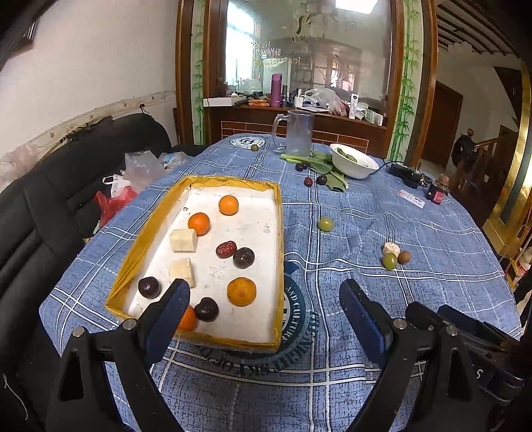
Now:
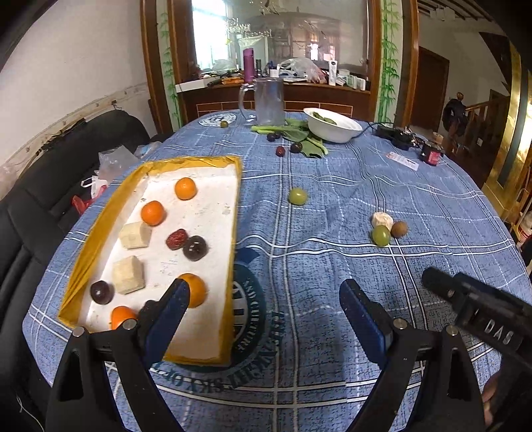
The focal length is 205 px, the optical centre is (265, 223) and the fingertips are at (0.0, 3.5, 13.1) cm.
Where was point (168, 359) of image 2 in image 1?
[222, 347]
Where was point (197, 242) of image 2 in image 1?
[247, 252]
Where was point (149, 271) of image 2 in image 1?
[199, 273]
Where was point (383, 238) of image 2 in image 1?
[391, 263]
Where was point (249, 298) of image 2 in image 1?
[292, 300]
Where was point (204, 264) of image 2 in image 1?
[251, 271]
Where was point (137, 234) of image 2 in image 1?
[189, 240]
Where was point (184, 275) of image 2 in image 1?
[240, 278]
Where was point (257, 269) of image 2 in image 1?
[298, 278]
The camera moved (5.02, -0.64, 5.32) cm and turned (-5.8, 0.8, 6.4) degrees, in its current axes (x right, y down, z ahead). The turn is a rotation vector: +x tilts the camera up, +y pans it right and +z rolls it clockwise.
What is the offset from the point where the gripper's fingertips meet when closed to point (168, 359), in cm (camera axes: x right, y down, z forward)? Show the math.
Match in image 1: (222, 347)
Lens distortion: too large to triangulate
Estimated depth ≈ 11.1 cm
Right of the camera ≈ -6.9 cm
Down from the camera ≈ 9.7 cm
From the fingertips = (right, down, depth) - fingertips = (-6.9, 9.7, 11.1) - (0.0, 3.5, 13.1) = (-6.9, 6.2, -2.0) cm
Between the fingers? no
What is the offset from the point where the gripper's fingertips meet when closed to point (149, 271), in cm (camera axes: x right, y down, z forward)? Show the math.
Match in image 1: (199, 273)
Lens distortion: too large to triangulate
Estimated depth ≈ 20.7 cm
Right of the camera ≈ -13.4 cm
Down from the camera ≈ 5.5 cm
From the fingertips = (right, down, depth) - fingertips = (-13.4, 5.5, 20.7) - (0.0, 3.5, 13.1) = (-13.4, 2.0, 7.6) cm
Between the fingers? no
